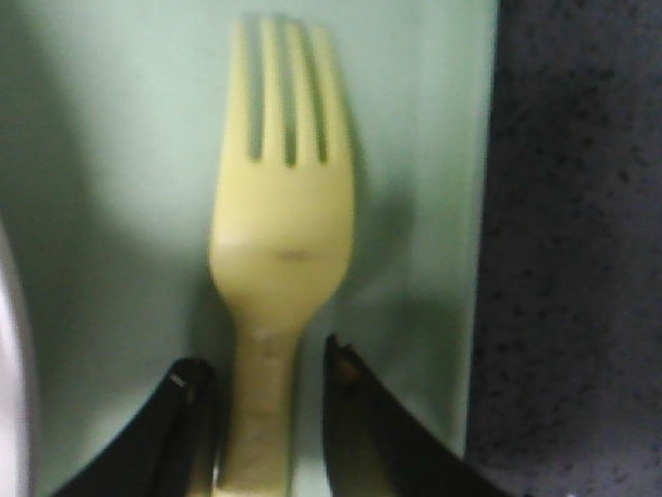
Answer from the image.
Q1. Based on the wrist camera, what up or down move of the end effector aligns it with the fork at pixel x=281, y=227 in cm? No need to be exact. Leave out the unit. Use signs: + is down.
A1. -3

Q2. Say the depth of the fork at pixel x=281, y=227. [cm] No need to be exact. Leave out the unit.
A2. 11

